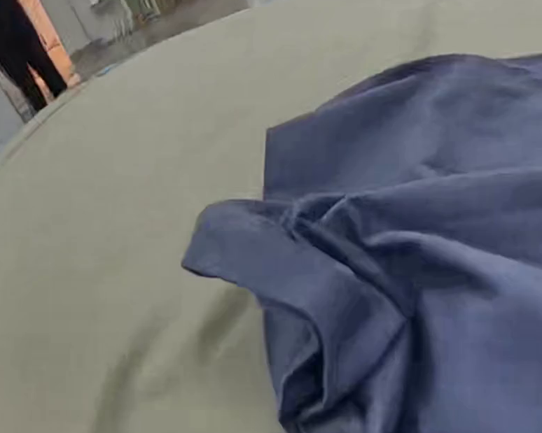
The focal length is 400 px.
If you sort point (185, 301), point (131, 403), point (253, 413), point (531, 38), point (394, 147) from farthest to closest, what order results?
point (531, 38) → point (394, 147) → point (185, 301) → point (131, 403) → point (253, 413)

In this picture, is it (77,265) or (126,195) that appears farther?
(126,195)

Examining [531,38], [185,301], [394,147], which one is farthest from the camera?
[531,38]

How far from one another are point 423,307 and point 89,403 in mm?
163

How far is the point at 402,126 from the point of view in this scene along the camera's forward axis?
0.259 meters

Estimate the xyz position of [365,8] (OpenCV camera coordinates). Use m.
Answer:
(0.115, -0.295, 0.504)

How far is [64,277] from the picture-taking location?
257mm

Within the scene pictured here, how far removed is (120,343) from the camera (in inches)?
7.26

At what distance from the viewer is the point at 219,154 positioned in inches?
11.39

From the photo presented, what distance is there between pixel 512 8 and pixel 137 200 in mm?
442

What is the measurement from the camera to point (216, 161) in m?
0.284

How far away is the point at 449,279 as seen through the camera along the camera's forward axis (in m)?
0.170

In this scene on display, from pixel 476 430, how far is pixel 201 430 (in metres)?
0.103

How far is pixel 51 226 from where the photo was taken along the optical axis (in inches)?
13.19

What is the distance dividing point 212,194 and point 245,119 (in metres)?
0.098

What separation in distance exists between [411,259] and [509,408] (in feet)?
0.284

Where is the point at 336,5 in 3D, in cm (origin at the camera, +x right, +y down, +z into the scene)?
(8.5, -33.2, 56.9)

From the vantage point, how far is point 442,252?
0.176m

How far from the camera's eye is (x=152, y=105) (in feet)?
1.561

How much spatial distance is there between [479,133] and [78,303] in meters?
0.285

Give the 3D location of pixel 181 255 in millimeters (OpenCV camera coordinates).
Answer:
(-50, 20, 216)

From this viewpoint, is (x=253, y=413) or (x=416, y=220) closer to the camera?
(x=253, y=413)

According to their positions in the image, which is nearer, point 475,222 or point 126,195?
point 475,222
